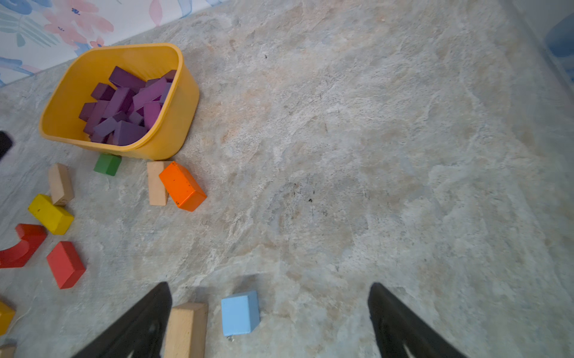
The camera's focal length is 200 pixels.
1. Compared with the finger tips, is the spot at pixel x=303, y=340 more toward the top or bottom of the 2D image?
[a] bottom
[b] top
a
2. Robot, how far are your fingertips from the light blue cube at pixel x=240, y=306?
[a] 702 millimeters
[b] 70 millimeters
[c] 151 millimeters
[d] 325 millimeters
c
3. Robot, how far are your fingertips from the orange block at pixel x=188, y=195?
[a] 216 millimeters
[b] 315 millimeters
a
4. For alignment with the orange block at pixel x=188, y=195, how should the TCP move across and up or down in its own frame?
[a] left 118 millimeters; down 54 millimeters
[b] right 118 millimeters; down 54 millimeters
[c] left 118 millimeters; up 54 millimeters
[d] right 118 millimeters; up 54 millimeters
a
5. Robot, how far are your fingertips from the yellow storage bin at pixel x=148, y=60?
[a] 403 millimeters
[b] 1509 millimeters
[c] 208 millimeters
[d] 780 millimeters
a
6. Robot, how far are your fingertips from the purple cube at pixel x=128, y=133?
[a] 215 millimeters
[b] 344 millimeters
b
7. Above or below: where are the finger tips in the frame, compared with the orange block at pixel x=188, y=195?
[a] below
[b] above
a
